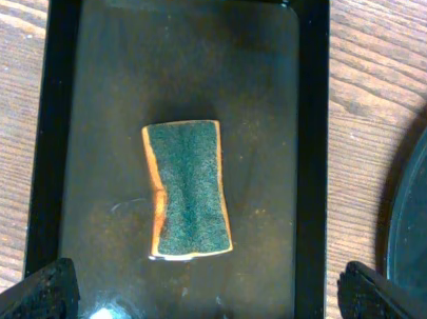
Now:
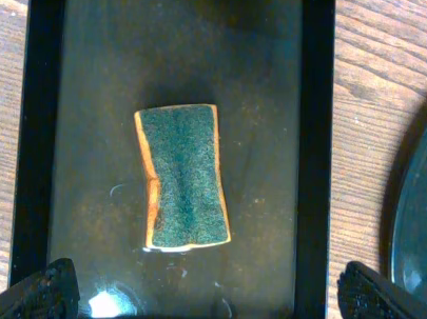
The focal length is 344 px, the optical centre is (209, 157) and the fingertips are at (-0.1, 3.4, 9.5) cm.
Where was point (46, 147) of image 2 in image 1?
[59, 160]
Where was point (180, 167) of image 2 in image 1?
[185, 178]
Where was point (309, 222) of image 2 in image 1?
[307, 231]
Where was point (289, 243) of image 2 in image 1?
[288, 252]
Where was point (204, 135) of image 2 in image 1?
[207, 149]
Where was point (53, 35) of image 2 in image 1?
[67, 55]
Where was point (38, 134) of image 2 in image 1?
[52, 147]
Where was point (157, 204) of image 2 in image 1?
[163, 214]
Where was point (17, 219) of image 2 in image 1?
[30, 228]
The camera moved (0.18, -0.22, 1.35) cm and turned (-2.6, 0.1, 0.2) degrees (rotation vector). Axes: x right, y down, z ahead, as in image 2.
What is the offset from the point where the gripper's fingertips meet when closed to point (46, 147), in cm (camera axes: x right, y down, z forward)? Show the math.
Match in image 1: (59, 160)
Lens distortion: small
Without the rotation = (59, 160) rotated by (2.6, -0.1, -0.2) degrees = (58, 145)
Shift in x = 58 − 46 = 12 px
Pixels from centre = 58 − 209 = -151 px
Depth = (focal length × move right − pixels from centre × move ahead) / shift = (344 × 0.18 − (-151) × 1.35) / 12 = (61.92 − (-203.85)) / 12 = 265.77 / 12 = 22.1 cm
Right of the camera = (x − centre x) × depth / focal length = (46 − 209) × 22.1 / 344 = -10.5 cm
Down from the camera = (y − centre y) × depth / focal length = (147 − 157) × 22.1 / 344 = -0.6 cm
Offset = (right, down, depth) − fingertips = (-10.5, -0.6, 22.1) − (-0.1, 3.4, 9.5) = (-10.4, -4.0, 12.6) cm
Would closing now pinch that exact spot? no
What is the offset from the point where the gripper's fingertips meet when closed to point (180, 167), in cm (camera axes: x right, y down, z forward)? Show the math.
Match in image 1: (185, 178)
Lens distortion: small
Without the rotation = (185, 178) rotated by (2.6, -0.1, -0.2) degrees = (184, 162)
Shift in y = 162 − 167 = -5 px, too small to triangulate
Depth by eye ≈ 21.4 cm
Right of the camera = (x − centre x) × depth / focal length = (180 − 209) × 21.4 / 344 = -1.8 cm
Down from the camera = (y − centre y) × depth / focal length = (167 − 157) × 21.4 / 344 = 0.6 cm
Offset = (right, down, depth) − fingertips = (-1.8, 0.6, 21.4) − (-0.1, 3.4, 9.5) = (-1.7, -2.8, 11.9) cm
Would closing now pinch that exact spot? no
